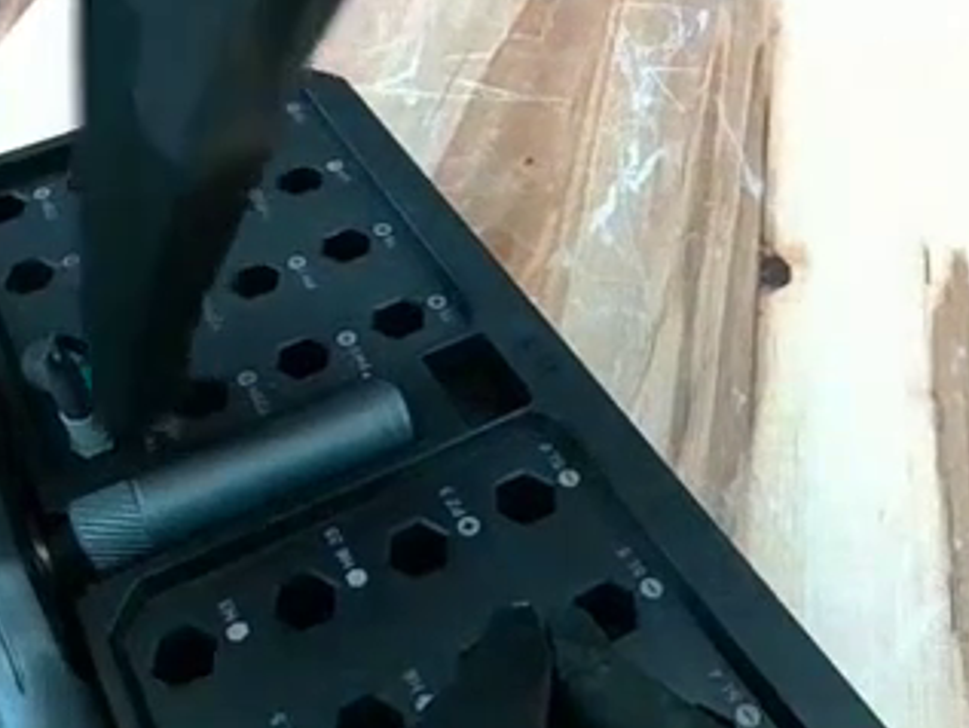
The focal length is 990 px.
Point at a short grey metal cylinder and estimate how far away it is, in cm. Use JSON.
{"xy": [142, 512], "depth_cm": 12.2}
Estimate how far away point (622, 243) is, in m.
0.193
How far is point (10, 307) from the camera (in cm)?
14.9
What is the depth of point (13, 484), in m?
0.128
